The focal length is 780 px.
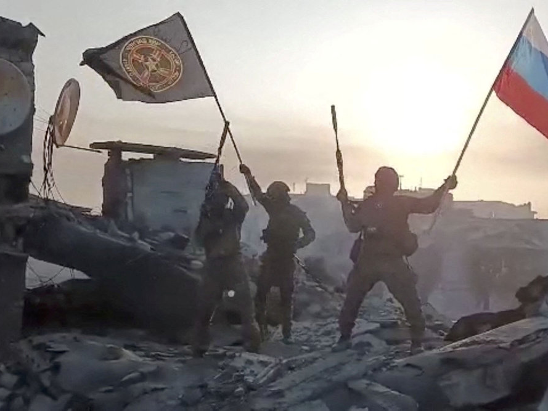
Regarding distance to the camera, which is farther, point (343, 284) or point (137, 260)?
point (343, 284)

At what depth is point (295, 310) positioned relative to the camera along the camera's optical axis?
13452 mm

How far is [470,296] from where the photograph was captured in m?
34.2

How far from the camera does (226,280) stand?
826cm

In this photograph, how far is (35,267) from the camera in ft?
43.1

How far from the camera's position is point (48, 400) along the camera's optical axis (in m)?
7.70

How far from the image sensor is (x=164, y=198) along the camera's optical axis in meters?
20.0

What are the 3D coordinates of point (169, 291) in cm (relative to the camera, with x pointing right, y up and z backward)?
(-150, -124, -1124)

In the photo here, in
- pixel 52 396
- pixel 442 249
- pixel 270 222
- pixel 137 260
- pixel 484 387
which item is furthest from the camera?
pixel 442 249

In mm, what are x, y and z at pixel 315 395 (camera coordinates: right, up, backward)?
(361, -1636, -6721)

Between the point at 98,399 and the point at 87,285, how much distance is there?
4.75 m

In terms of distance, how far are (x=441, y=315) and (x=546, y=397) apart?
904 cm

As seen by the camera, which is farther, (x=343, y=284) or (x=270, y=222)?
(x=343, y=284)

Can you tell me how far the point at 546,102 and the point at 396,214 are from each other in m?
1.97

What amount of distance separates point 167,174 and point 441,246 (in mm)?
19163

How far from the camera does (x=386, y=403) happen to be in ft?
20.9

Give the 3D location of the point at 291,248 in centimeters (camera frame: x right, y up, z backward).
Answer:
(21, -53, -959)

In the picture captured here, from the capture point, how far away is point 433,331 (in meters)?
10.6

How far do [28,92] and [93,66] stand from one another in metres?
0.97

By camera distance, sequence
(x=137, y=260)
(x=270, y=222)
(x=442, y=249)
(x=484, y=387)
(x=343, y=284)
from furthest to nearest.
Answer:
(x=442, y=249)
(x=343, y=284)
(x=137, y=260)
(x=270, y=222)
(x=484, y=387)

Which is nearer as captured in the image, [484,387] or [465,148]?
[484,387]

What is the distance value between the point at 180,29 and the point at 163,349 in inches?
156

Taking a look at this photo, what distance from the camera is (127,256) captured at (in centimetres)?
1132
